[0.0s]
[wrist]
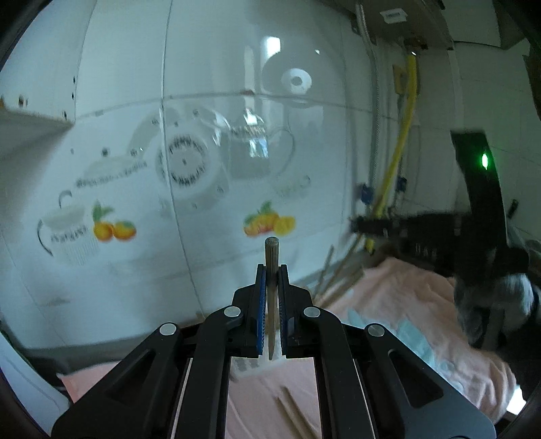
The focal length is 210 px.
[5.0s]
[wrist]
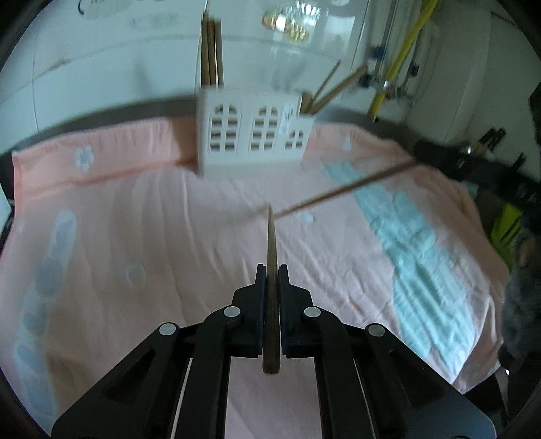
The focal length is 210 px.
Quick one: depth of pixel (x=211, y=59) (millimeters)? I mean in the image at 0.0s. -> Around 210 mm.
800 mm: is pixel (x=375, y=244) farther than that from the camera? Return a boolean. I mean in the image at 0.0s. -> False
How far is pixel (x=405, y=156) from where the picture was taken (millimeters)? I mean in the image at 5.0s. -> Around 506 mm.
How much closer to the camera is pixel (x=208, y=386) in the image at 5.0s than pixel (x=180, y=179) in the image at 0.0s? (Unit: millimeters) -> 208 mm.
